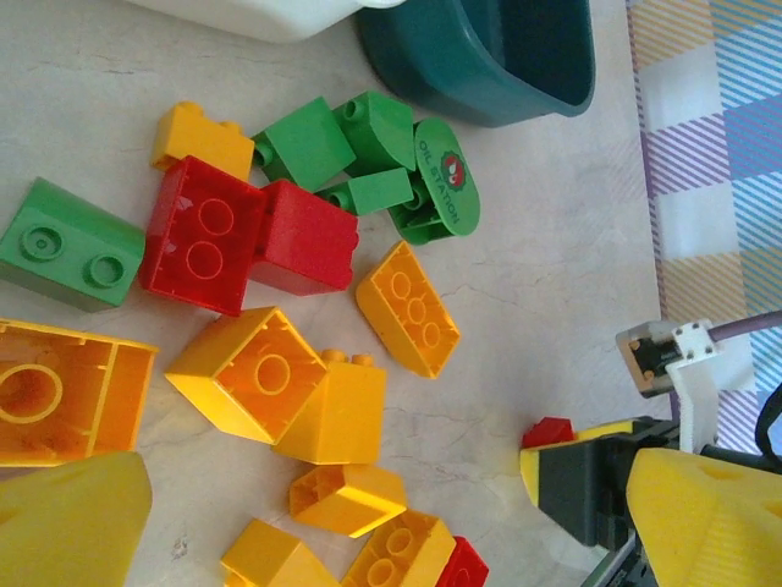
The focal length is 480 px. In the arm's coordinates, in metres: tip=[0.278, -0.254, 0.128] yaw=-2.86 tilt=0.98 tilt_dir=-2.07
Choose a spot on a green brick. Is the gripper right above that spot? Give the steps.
Green brick: at (69, 251)
Going straight down, the gripper lands at: (161, 434)
Error right in the image ≈ -0.040 m
Error up in the image ≈ 0.053 m
Image right, in the arm's axes = (cos(yaw), sin(yaw)) = (cos(-2.86), sin(-2.86)) = (-0.961, -0.278)
Image up, in the arm's axes = (-sin(yaw), cos(yaw)) = (0.278, -0.961)
Move = error right · image right + error up · image up = -0.040 · (-0.961, -0.278) + 0.053 · (0.278, -0.961) = (0.053, -0.040) m
Target = tip + move = (0.278, -0.254) + (0.053, -0.040) = (0.331, -0.294) m
Distance to move = √(0.053² + (-0.040)²) = 0.066 m
Lined up (within 0.02 m)? 0.066 ≥ 0.02, so no
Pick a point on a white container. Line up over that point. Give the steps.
White container: at (277, 21)
Going straight down, the gripper lands at: (161, 434)
Error right in the image ≈ 0.019 m
Error up in the image ≈ 0.154 m
Image right, in the arm's axes = (cos(yaw), sin(yaw)) = (cos(-2.86), sin(-2.86)) = (-0.961, -0.278)
Image up, in the arm's axes = (-sin(yaw), cos(yaw)) = (0.278, -0.961)
Move = error right · image right + error up · image up = 0.019 · (-0.961, -0.278) + 0.154 · (0.278, -0.961) = (0.025, -0.153) m
Target = tip + move = (0.278, -0.254) + (0.025, -0.153) = (0.303, -0.407) m
Distance to move = √(0.025² + (-0.153)²) = 0.155 m
Already lined up (within 0.02 m)? 0.155 ≥ 0.02, so no
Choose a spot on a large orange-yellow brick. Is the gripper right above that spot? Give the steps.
Large orange-yellow brick: at (337, 428)
Going straight down, the gripper lands at: (161, 434)
Error right in the image ≈ 0.052 m
Error up in the image ≈ 0.001 m
Image right, in the arm's axes = (cos(yaw), sin(yaw)) = (cos(-2.86), sin(-2.86)) = (-0.961, -0.278)
Image up, in the arm's axes = (-sin(yaw), cos(yaw)) = (0.278, -0.961)
Move = error right · image right + error up · image up = 0.052 · (-0.961, -0.278) + 0.001 · (0.278, -0.961) = (-0.050, -0.015) m
Target = tip + move = (0.278, -0.254) + (-0.050, -0.015) = (0.228, -0.269) m
Distance to move = √((-0.050)² + (-0.015)²) = 0.052 m
Lined up (within 0.02 m)? 0.052 ≥ 0.02, so no
